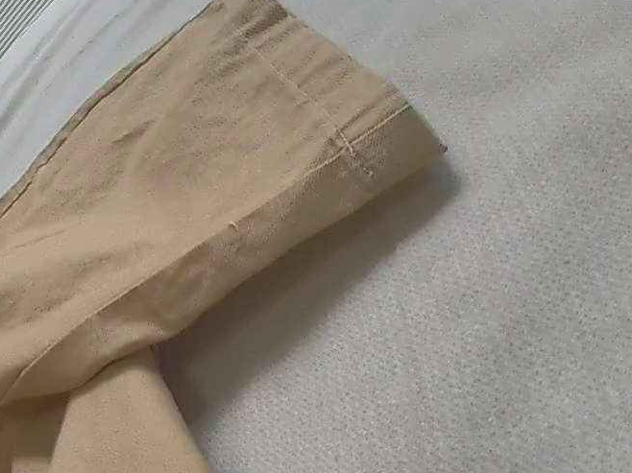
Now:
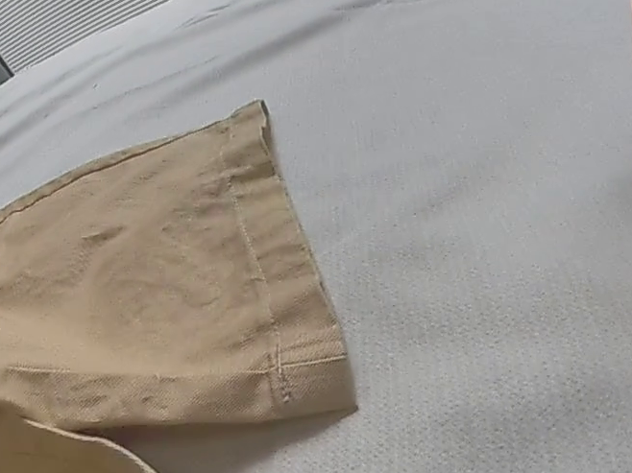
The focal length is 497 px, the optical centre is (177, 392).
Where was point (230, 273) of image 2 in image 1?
[275, 110]
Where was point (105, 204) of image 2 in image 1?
[126, 114]
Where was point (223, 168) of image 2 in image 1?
[233, 28]
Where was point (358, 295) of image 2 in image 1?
[418, 74]
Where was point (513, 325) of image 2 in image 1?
[585, 42]
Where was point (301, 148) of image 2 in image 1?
out of view
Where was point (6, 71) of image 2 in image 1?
out of view
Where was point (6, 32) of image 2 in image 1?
out of view
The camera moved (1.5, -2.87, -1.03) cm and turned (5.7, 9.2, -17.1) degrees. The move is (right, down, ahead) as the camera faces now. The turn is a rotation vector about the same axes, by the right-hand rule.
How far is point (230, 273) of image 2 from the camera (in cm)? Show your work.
Match in image 1: (275, 110)
Lens distortion: too large to triangulate
Depth by eye ≈ 18.9 cm
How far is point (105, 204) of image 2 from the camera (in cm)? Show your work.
Match in image 1: (126, 114)
Lens distortion: too large to triangulate
Depth by eye ≈ 27.7 cm
